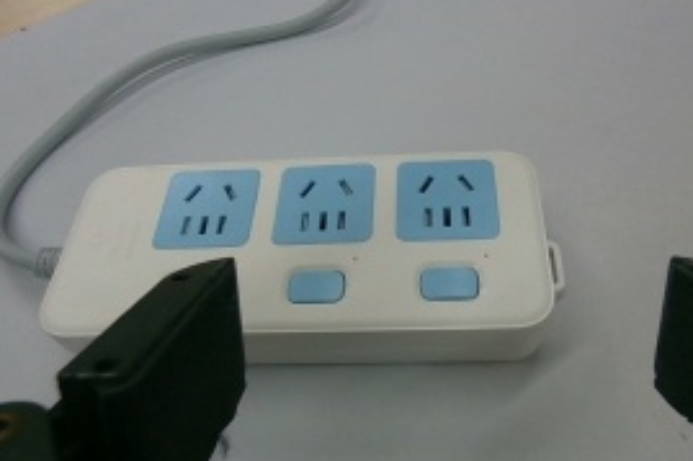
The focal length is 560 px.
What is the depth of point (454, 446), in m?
0.176
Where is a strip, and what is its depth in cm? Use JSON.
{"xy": [300, 256], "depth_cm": 18.3}
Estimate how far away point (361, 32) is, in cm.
29.5
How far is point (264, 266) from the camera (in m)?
0.182
